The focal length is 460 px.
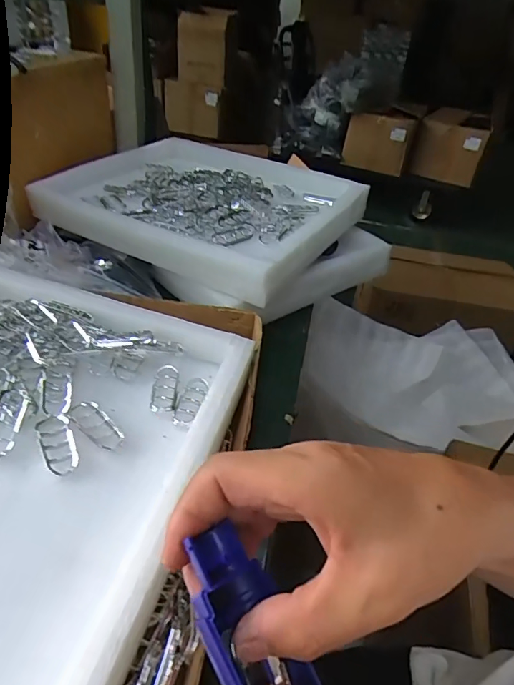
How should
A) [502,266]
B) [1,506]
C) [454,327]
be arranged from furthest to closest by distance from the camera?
[502,266] > [454,327] > [1,506]

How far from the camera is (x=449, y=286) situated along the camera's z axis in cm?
156.6

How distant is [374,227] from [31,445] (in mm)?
2700

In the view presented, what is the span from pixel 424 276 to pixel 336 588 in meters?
1.566

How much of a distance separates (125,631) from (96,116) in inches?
25.66

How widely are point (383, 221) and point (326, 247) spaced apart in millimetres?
2316

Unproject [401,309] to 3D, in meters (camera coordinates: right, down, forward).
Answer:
(0.494, -0.114, 1.564)

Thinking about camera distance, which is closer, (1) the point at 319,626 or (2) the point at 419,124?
(1) the point at 319,626

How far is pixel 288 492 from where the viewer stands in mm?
184

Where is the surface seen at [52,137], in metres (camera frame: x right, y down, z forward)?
(-0.259, -0.260, 0.579)

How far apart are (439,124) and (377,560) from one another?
2.755 meters

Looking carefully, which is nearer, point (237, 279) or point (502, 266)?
point (237, 279)

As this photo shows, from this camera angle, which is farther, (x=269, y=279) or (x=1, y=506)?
(x=269, y=279)

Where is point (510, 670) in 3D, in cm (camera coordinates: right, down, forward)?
(17.4, 22.6, 31.5)

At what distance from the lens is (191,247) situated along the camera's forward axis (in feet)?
1.562

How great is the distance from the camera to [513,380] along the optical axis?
1.056 metres

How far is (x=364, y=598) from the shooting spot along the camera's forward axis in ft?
0.570

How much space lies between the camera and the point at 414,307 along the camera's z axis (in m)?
1.560

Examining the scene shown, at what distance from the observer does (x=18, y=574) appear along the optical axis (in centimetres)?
24.5

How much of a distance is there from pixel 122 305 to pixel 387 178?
253.8 cm

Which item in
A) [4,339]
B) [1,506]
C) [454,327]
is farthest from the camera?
[454,327]

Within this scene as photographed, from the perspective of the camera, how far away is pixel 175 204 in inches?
22.42

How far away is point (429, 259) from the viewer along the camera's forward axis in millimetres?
1676
